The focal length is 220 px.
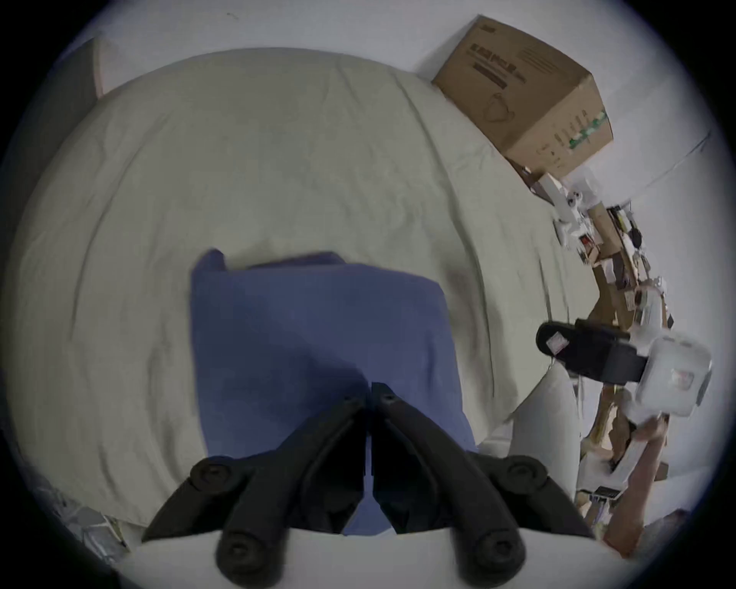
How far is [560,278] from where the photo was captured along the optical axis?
0.40 metres

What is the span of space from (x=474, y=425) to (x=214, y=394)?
0.813 feet

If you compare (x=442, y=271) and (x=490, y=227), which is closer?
(x=442, y=271)

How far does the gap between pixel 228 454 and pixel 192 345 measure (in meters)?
0.09

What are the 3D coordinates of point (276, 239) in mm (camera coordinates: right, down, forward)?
(-82, -50, 179)

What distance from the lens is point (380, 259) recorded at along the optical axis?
0.694ft

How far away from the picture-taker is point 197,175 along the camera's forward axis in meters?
0.17

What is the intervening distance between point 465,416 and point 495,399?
0.190 ft

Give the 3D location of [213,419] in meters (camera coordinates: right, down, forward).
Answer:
(-0.113, 0.091, 0.116)

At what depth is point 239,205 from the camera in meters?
0.17

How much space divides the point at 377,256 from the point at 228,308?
141 millimetres

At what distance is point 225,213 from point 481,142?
69.7 centimetres

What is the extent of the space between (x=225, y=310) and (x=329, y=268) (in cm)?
8.9

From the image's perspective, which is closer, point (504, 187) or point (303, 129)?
point (303, 129)

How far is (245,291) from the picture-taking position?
0.14 meters

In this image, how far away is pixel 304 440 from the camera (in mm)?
61

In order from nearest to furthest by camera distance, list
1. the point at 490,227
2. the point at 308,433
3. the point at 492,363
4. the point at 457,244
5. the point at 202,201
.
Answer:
the point at 308,433 → the point at 202,201 → the point at 492,363 → the point at 457,244 → the point at 490,227

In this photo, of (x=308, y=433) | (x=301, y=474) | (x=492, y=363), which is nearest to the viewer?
(x=301, y=474)

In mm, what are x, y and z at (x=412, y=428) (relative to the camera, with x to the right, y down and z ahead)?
(15, 47, 67)

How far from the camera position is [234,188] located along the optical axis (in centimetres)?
17.8

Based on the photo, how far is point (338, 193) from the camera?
0.22 metres

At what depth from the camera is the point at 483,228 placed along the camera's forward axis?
0.999 ft

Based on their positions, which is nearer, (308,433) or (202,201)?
(308,433)
